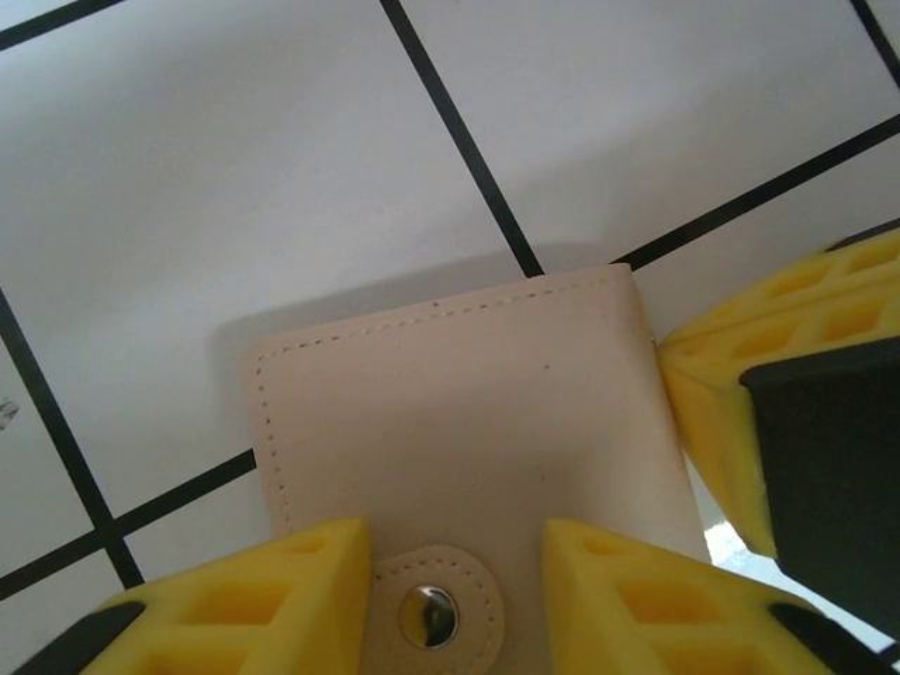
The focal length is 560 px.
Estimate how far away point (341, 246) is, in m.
0.116
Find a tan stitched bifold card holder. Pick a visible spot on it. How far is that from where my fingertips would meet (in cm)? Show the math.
Where the fingertips would meet: pixel (455, 543), depth ≈ 9.4 cm
Tan stitched bifold card holder: pixel (460, 421), depth ≈ 9.7 cm
Ahead = object depth − fingertip depth = 9.7 − 9.4 = 0.3 cm
Right of the fingertips ≈ 0.1 cm
Down from the fingertips ≈ -2.0 cm
Straight-line distance = √(ahead² + right² + down²) = √(0.3² + 0.1² + (-2.0)²) = 2.0 cm
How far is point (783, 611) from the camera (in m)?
0.063
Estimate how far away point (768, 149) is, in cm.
12.5
